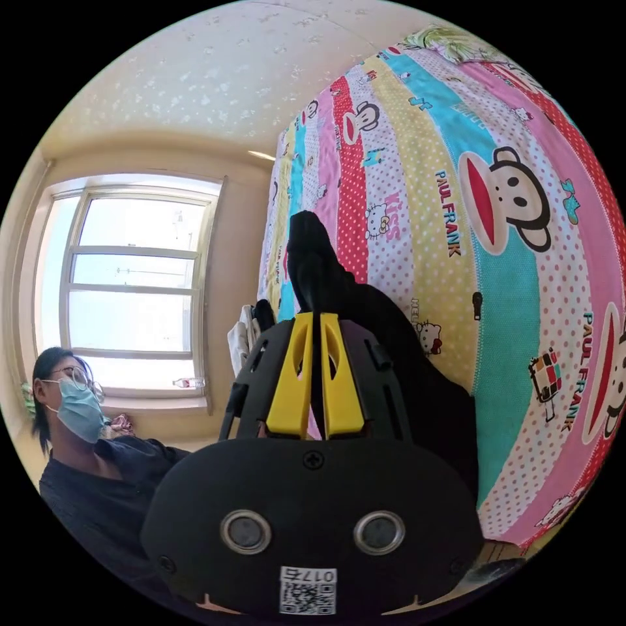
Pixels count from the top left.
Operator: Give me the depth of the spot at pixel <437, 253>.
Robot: ~205 mm
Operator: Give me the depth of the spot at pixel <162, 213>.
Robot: ~870 mm
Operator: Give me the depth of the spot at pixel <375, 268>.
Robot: ~289 mm
